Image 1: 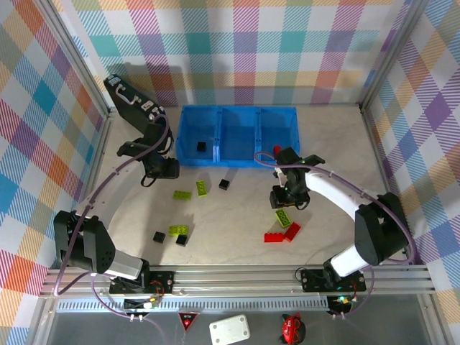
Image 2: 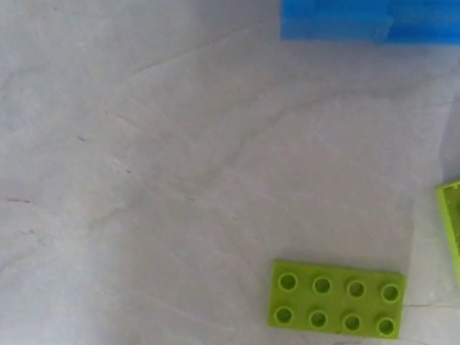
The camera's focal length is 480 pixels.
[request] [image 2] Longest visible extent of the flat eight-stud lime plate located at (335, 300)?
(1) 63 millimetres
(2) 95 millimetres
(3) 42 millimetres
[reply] 1
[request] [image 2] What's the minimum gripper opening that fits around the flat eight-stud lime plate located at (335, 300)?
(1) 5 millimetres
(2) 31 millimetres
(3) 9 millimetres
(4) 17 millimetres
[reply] 2
